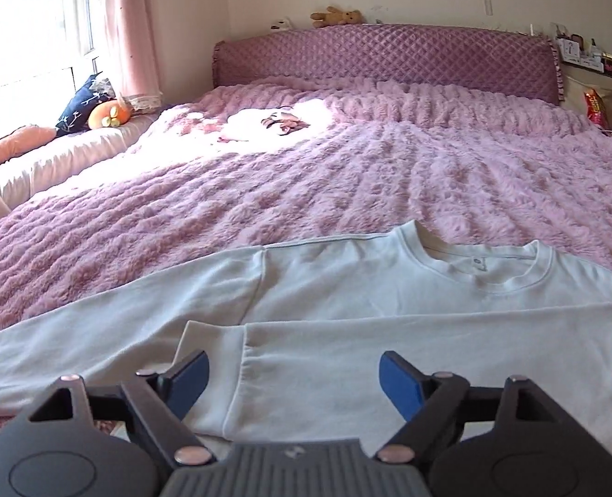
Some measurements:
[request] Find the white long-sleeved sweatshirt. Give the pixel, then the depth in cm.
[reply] (345, 285), 33cm
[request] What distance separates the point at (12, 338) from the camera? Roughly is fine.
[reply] 28cm from the camera.
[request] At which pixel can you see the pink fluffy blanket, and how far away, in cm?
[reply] (345, 180), 65cm
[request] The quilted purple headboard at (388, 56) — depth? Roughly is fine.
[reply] It's 164cm away.
